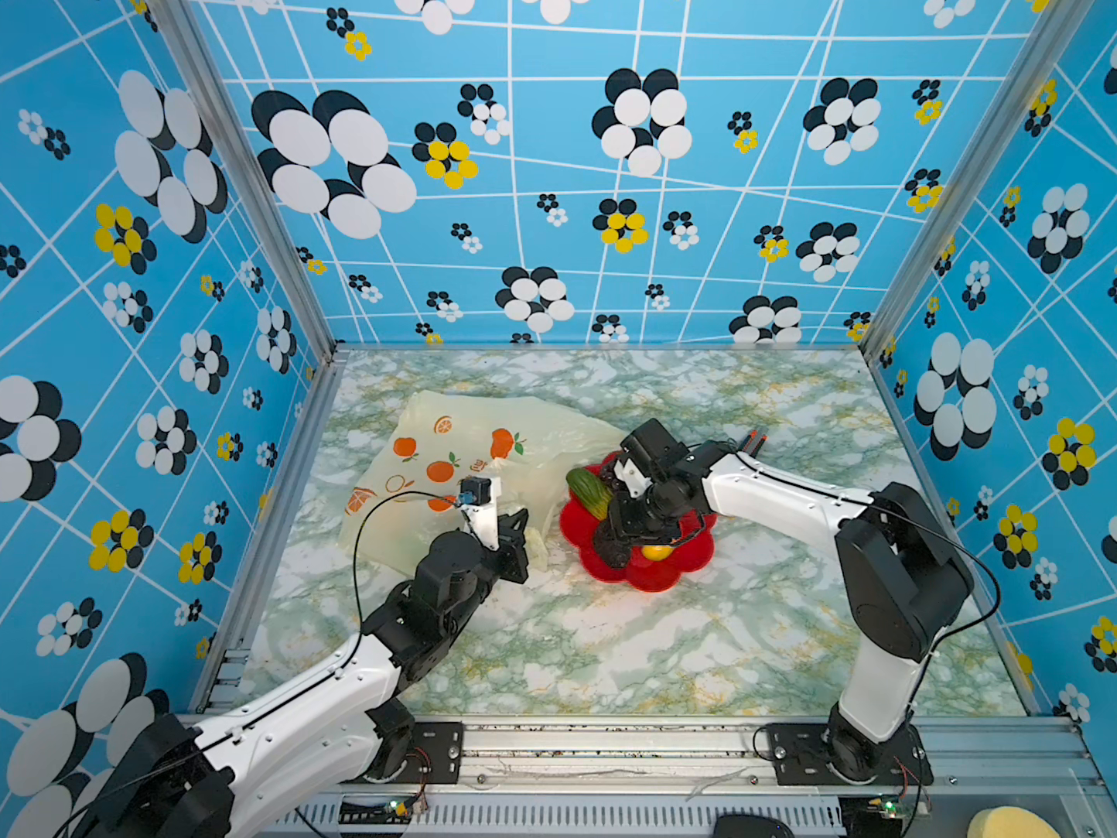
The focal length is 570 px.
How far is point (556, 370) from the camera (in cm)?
119.7
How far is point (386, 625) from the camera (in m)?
0.615
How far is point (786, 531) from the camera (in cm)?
58.7
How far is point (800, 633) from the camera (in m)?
0.852
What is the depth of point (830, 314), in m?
1.201
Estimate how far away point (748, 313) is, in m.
1.211
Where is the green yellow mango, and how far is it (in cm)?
(587, 488), 92.4 cm
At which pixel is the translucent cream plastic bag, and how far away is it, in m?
(413, 451), 0.997 m
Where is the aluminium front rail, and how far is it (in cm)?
(466, 764), 75.4 cm
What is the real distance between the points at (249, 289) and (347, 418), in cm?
28.8
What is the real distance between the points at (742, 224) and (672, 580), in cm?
64.5
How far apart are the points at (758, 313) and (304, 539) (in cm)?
97.4
